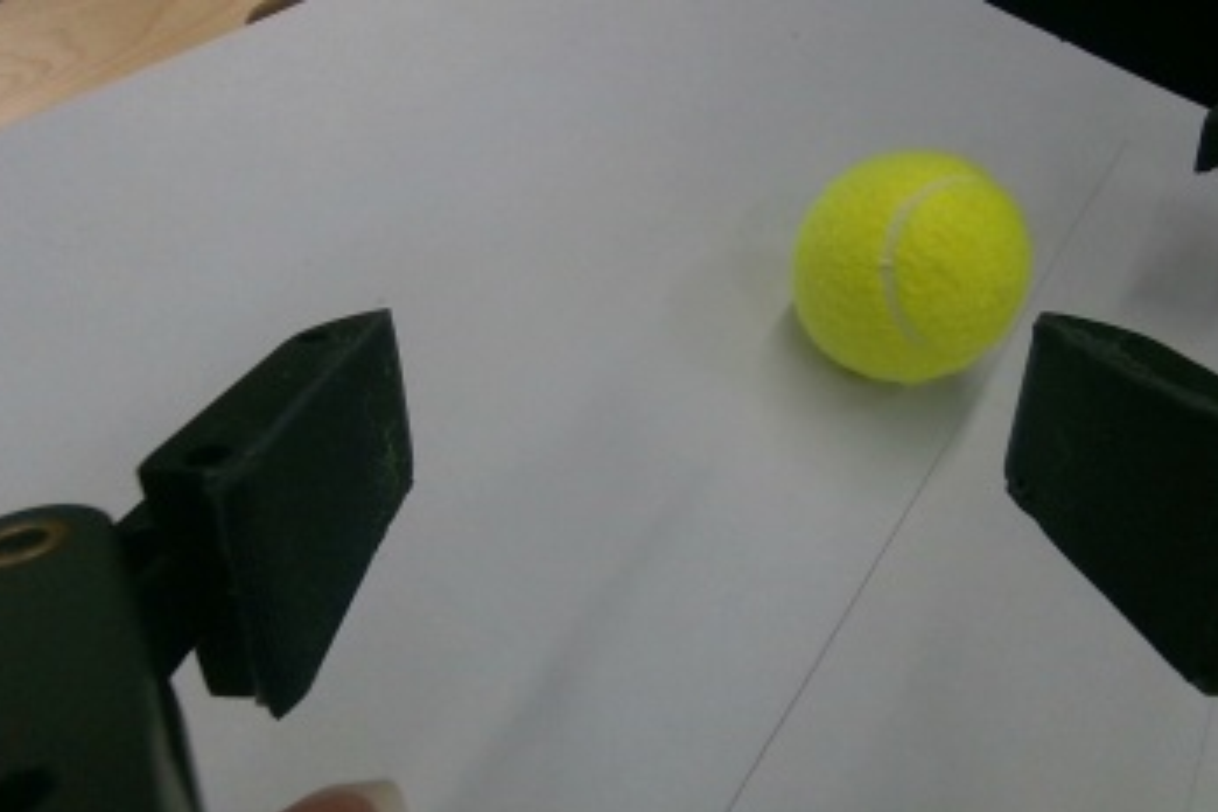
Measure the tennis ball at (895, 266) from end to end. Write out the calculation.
Real size ≈ 6.1 cm
Endpoints: (796, 266), (1027, 266)
Size in pixels = 1027 - 796 = 231 px
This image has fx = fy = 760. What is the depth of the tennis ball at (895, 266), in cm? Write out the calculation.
Depth = focal length × real size / size in pixels = 760 × 6.1 / 231 = 20.1 cm
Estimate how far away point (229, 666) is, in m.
0.072
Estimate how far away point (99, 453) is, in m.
0.190
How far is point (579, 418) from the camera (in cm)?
21.7
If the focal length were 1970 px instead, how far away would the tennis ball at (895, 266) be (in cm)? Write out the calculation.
Depth = focal length × real size / size in pixels = 1970 × 6.1 / 231 = 52.0 cm
